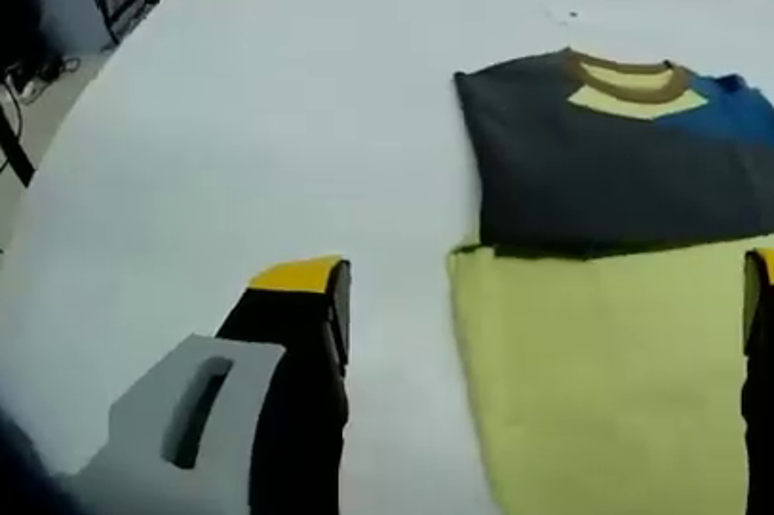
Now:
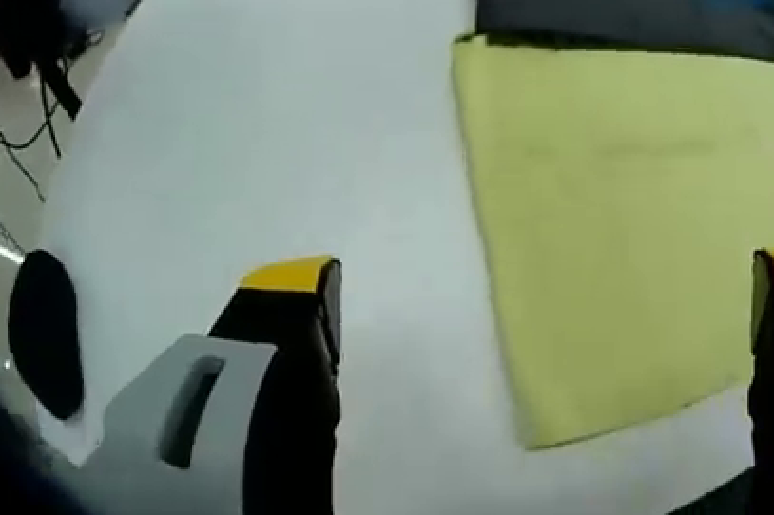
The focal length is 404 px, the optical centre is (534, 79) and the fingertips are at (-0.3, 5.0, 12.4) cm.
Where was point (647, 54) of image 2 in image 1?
[684, 254]
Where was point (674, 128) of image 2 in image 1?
[712, 356]
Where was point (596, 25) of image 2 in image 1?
[625, 224]
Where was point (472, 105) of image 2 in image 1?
[483, 371]
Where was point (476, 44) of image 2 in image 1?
[481, 259]
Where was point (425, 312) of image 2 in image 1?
out of view
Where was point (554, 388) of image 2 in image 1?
out of view
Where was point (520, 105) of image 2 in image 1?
[539, 358]
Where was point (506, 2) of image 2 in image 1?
[518, 192]
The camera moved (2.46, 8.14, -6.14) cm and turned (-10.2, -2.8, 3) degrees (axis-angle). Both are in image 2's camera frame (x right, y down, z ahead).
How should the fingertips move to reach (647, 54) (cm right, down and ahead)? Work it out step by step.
Same point in image 1: (684, 254)
Lens distortion: too large to triangulate
Depth ≈ 29.4 cm
Right of the camera ≈ 8.5 cm
Down from the camera ≈ -1.9 cm
Offset = (right, down, depth) − fingertips = (8.5, -1.9, 29.4) − (-0.3, 5.0, 12.4) = (8.8, -6.9, 17.0) cm
If I closed now, would that point be between the fingertips? no
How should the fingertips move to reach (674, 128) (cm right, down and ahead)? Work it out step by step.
Same point in image 1: (712, 356)
Lens distortion: too large to triangulate
Depth ≈ 24.5 cm
Right of the camera ≈ 8.9 cm
Down from the camera ≈ 3.1 cm
Offset = (right, down, depth) − fingertips = (8.9, 3.1, 24.5) − (-0.3, 5.0, 12.4) = (9.2, -1.9, 12.1) cm
If I closed now, would that point be between the fingertips? no
